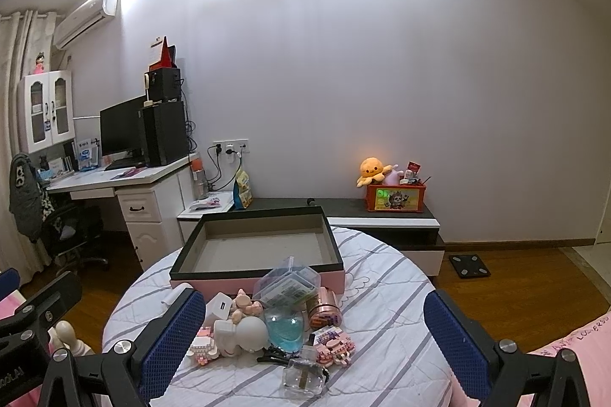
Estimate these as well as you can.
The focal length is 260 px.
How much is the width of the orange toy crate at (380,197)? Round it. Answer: Approx. 15cm
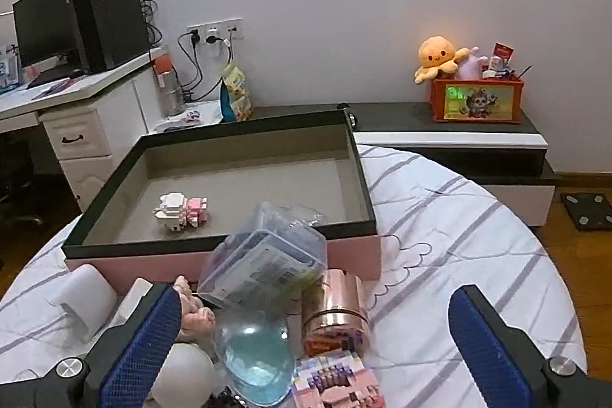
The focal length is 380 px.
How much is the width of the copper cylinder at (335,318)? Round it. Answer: Approx. 4cm
